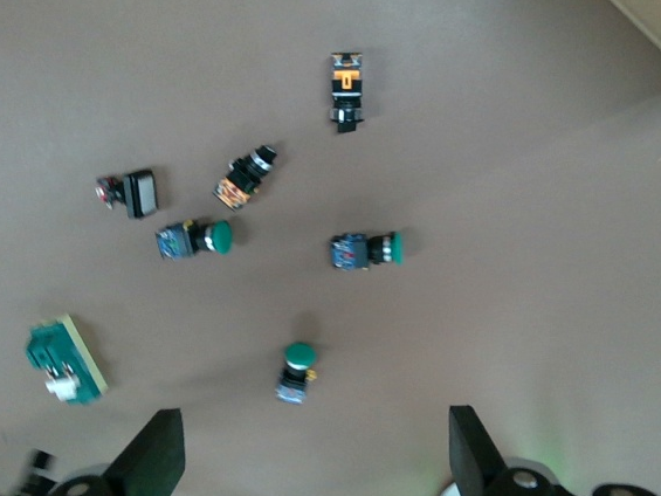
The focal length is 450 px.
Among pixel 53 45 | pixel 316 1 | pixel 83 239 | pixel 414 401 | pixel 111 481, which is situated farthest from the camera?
pixel 414 401

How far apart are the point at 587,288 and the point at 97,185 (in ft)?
1.916

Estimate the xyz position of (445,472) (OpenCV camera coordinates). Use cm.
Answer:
(16.9, 33.0, 65.6)

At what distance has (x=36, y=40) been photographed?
478mm

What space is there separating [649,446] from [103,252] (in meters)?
0.775

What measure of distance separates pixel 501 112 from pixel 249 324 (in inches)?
15.34

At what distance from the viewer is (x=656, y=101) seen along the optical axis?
446 millimetres

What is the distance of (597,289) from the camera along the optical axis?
20.82 inches

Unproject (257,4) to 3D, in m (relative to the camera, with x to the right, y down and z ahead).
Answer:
(-0.071, -0.240, 0.446)

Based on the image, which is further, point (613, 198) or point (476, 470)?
point (613, 198)

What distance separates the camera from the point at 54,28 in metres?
0.472

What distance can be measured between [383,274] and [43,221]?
0.415m

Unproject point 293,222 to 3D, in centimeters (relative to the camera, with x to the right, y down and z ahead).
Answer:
(-4.3, -2.9, 53.0)

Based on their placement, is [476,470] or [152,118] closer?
[476,470]

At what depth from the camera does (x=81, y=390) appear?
0.608 meters

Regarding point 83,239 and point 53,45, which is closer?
point 53,45

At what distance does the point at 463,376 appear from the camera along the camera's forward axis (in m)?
0.590

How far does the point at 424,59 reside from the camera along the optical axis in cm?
45.2

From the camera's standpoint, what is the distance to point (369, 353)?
0.589m

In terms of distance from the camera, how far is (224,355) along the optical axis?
608 millimetres

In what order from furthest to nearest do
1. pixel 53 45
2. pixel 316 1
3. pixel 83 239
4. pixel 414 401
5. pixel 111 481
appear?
pixel 414 401, pixel 83 239, pixel 53 45, pixel 316 1, pixel 111 481

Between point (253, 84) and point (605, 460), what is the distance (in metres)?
0.685

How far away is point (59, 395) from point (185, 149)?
0.371 metres
